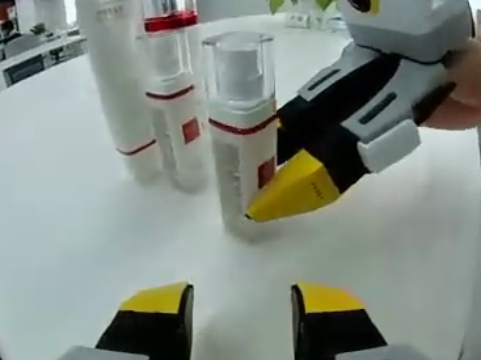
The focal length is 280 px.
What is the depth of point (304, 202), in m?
0.14
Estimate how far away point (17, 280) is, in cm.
13.9
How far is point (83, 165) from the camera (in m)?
0.26
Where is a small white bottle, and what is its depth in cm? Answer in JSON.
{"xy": [240, 56], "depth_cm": 11.3}
